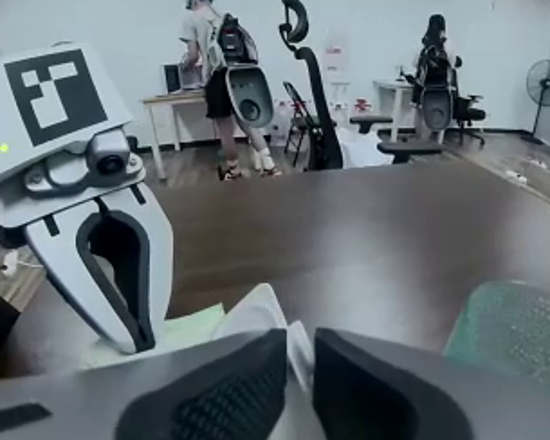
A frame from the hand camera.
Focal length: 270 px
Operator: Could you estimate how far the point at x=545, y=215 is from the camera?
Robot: ~33.5 centimeters
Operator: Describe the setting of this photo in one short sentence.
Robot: It is an indoor room with a table in front and people standing at desks in the background.
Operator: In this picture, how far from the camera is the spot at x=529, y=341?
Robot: ~10.0 centimeters
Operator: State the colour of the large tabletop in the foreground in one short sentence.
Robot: The tabletop is dark brown.
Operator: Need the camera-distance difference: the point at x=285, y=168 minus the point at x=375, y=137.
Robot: ~129.0 centimeters
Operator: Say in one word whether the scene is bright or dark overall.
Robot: Bright
